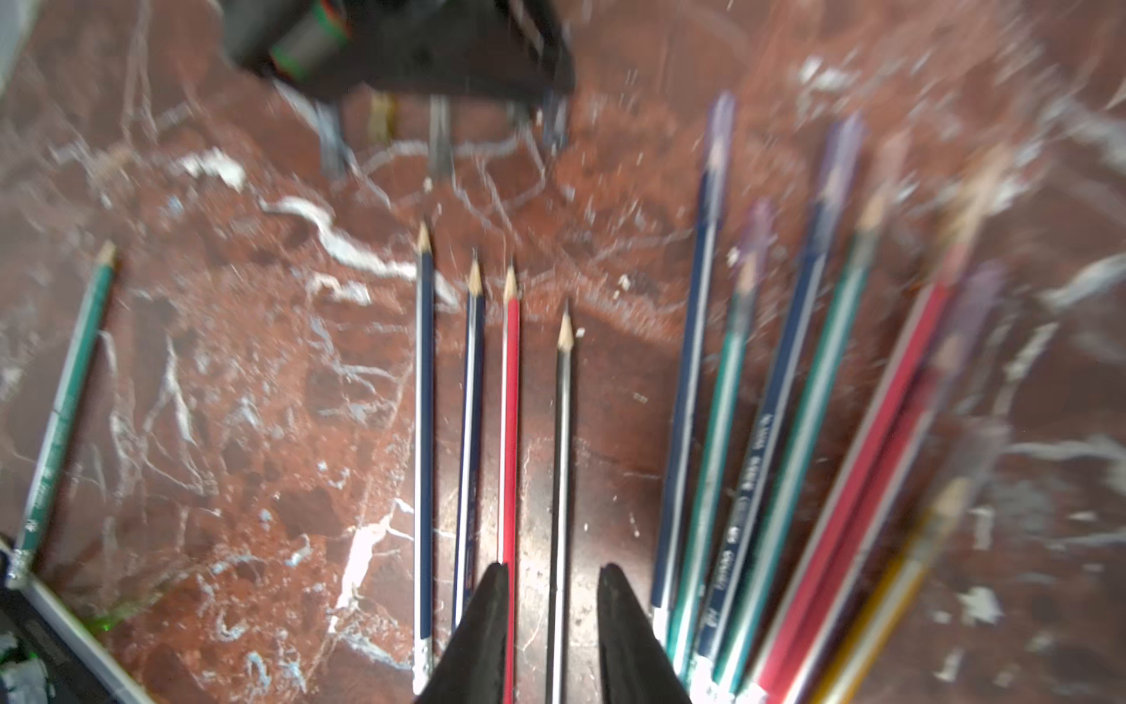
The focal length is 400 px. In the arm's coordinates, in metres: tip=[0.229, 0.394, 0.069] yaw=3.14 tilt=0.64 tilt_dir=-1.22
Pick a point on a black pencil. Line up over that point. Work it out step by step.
Black pencil: pixel (563, 463)
Going straight down, the gripper lands at: (590, 518)
Error right in the image ≈ -0.010 m
Error up in the image ≈ 0.019 m
Image right, in the arm's axes = (cos(yaw), sin(yaw)) = (cos(3.14), sin(3.14)) = (-1.000, 0.002)
Image up, in the arm's axes = (-sin(yaw), cos(yaw)) = (-0.002, -1.000)
Move = error right × image right + error up × image up = -0.010 × (-1.000, 0.002) + 0.019 × (-0.002, -1.000) = (0.010, -0.019) m
New position = tip + move = (0.229, 0.394) + (0.010, -0.019) = (0.239, 0.375) m
Length of the move = √(0.010² + (-0.019)²) = 0.021 m
Lined up to begin with (within 0.02 m)? 0.021 ≥ 0.02, so no
